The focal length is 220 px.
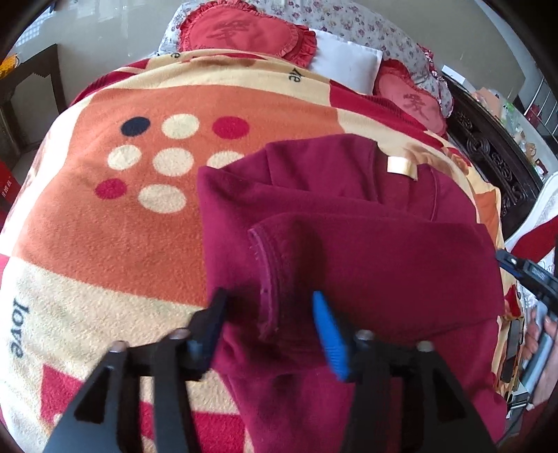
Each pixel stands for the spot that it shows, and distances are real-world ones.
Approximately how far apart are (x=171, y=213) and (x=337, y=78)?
0.64m

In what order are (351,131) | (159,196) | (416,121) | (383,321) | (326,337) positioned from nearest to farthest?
(326,337) → (383,321) → (159,196) → (351,131) → (416,121)

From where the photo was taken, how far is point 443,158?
0.27 metres

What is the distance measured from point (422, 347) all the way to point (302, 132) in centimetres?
20.4

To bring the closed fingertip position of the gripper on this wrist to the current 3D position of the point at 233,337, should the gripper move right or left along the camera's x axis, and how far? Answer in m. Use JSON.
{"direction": "left", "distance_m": 0.019}

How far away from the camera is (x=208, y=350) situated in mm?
72

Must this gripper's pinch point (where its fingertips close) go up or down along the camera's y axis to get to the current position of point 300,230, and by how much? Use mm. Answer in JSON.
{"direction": "up", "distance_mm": 39}

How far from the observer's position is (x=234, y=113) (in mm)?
188

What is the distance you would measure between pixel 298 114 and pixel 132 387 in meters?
0.26

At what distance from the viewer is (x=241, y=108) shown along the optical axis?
0.630 ft

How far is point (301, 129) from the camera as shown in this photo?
196mm

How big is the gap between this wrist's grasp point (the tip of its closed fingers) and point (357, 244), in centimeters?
6.7

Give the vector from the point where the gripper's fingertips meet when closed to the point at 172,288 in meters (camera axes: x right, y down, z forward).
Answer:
(-0.068, 0.000, 0.005)

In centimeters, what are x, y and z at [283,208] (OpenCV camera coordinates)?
(1.0, -2.1, 14.9)

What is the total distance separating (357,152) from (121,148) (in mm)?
229

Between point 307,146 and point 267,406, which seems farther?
point 307,146

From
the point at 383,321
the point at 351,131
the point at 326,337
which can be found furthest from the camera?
the point at 351,131

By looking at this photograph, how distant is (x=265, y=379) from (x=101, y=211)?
177 millimetres

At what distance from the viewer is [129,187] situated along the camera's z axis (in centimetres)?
15.4

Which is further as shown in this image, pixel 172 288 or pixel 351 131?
pixel 351 131

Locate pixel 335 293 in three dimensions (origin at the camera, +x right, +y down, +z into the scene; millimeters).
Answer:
(39, 33, 120)

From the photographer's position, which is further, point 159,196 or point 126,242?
point 159,196

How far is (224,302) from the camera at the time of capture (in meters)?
0.10

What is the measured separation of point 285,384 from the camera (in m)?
0.11

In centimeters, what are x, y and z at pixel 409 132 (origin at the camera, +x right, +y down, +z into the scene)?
(23.7, -18.0, 27.1)

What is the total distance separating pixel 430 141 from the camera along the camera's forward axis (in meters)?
0.29

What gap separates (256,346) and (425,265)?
144mm
